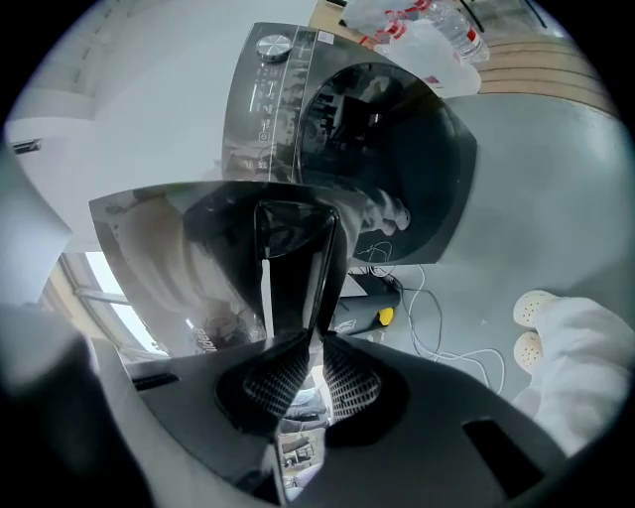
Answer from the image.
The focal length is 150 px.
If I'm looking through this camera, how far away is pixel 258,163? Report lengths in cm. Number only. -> 24
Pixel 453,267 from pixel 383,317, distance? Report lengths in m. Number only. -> 0.50
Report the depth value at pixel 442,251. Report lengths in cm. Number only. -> 57
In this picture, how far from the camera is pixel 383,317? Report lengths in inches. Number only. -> 34
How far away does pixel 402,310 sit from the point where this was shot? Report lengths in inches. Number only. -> 31
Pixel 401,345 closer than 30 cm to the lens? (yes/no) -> No
